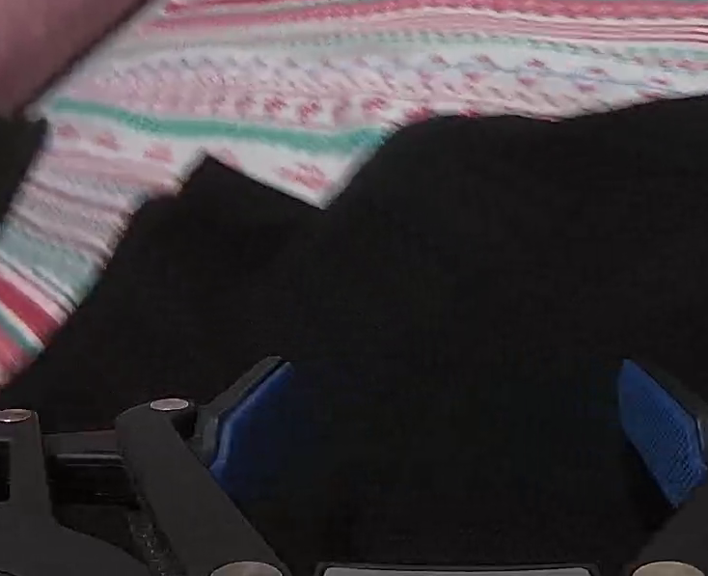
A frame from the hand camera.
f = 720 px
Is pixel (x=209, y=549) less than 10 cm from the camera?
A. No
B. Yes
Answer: B
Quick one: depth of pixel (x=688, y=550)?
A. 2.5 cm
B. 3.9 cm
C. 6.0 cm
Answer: C
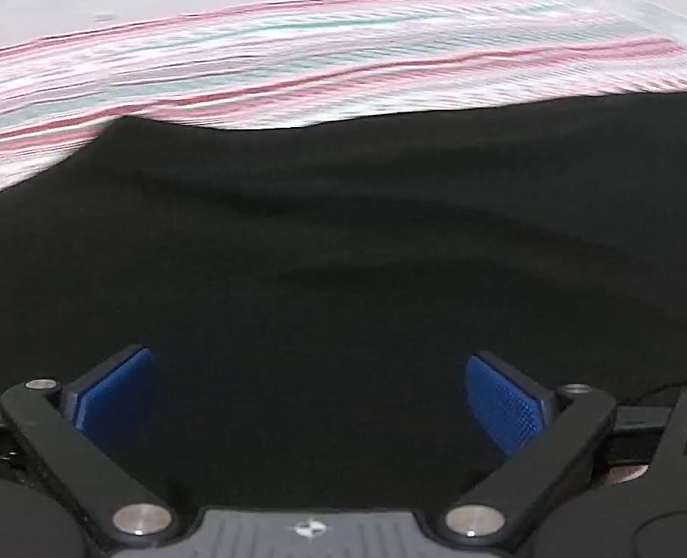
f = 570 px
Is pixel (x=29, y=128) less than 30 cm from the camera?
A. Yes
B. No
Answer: B
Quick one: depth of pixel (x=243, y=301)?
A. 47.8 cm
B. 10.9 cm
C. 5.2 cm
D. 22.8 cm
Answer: D
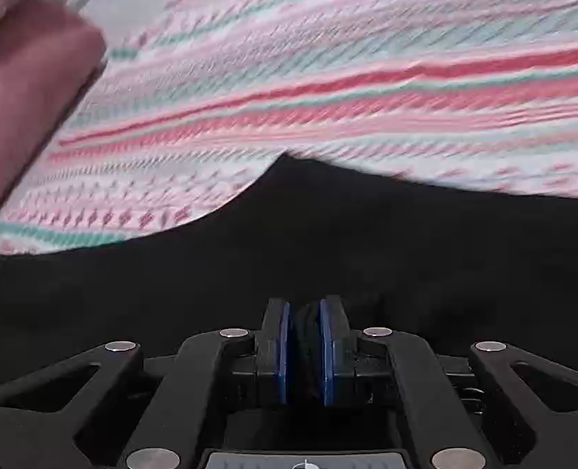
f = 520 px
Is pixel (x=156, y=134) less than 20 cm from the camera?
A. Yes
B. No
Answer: B
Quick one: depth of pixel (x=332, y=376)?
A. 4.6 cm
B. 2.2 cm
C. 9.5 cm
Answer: C
